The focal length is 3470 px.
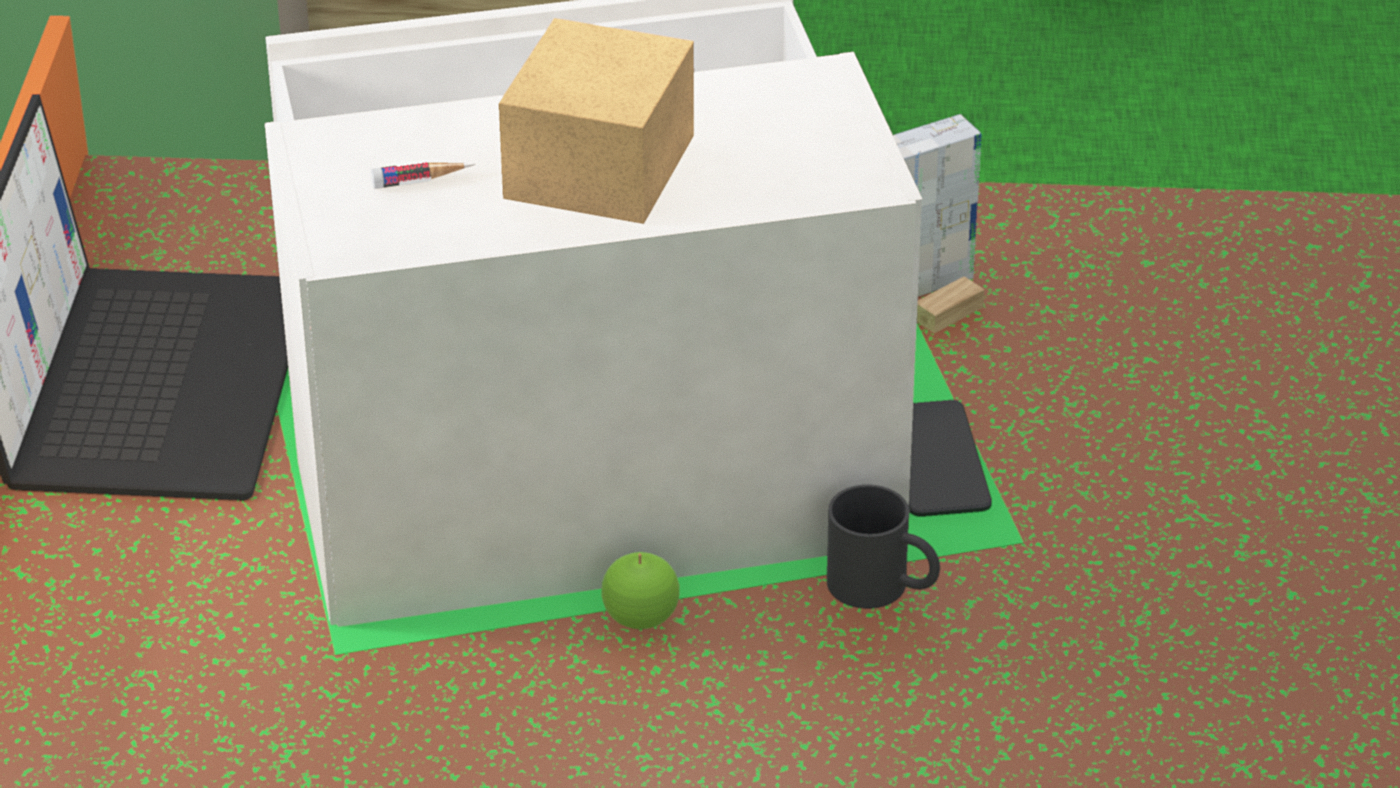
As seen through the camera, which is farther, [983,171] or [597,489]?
[983,171]

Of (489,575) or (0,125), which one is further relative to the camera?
(0,125)

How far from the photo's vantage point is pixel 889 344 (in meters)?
2.989

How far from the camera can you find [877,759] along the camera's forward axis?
291.7cm

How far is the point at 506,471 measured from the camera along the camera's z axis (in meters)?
2.984

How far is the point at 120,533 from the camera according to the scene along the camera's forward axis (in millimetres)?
3152

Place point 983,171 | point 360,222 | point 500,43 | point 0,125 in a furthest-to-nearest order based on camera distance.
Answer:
1. point 983,171
2. point 0,125
3. point 500,43
4. point 360,222

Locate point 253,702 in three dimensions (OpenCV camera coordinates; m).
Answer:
(-0.383, 0.265, 2.975)

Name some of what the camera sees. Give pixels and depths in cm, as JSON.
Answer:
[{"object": "block", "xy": [949, 304], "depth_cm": 338.2}, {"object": "phone", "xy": [945, 462], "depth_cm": 321.4}]

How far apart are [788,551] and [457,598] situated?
0.300 m

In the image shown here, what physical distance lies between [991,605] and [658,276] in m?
0.446

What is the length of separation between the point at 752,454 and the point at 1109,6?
90.66 inches

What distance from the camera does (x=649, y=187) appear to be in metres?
2.872

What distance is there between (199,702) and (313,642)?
0.390 ft

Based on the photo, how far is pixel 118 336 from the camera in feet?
11.046

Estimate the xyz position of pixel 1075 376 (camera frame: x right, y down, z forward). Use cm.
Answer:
(36.1, -1.7, 333.1)

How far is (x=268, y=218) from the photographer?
3.544m

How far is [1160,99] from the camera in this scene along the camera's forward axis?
4973 millimetres
